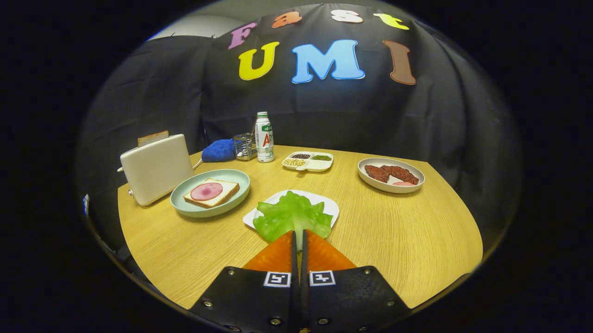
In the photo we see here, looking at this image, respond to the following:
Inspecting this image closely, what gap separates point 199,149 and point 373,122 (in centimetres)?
123.1

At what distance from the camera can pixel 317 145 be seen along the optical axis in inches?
29.58

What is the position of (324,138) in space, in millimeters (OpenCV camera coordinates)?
(114, -193, 725)

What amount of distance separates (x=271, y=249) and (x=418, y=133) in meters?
0.756

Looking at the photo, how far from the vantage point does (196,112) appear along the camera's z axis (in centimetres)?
91.8

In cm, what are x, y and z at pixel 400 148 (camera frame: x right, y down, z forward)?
(46.4, -12.8, 59.1)

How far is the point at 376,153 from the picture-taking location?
2.128ft

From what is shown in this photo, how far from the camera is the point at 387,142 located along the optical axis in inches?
23.93

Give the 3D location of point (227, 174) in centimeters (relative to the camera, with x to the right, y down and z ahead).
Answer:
(-20.4, 0.6, 38.7)

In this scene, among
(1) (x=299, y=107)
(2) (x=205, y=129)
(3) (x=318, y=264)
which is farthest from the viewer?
(2) (x=205, y=129)

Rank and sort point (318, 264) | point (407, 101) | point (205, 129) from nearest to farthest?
point (318, 264) → point (407, 101) → point (205, 129)

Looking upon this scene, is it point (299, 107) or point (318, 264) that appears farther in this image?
point (299, 107)

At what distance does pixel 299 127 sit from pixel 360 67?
493mm

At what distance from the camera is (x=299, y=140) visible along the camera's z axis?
2.558 ft

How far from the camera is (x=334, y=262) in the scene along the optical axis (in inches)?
3.23

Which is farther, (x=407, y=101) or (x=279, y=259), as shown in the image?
(x=407, y=101)

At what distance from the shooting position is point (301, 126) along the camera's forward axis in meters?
0.748

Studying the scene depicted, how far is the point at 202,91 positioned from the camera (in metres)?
0.905

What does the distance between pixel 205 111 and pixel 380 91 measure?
4.114 feet

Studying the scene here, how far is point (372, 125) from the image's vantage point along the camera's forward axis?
611mm

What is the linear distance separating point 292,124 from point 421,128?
0.654 m

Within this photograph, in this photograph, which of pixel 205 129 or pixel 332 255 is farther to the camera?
pixel 205 129

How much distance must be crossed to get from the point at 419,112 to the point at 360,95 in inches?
11.85
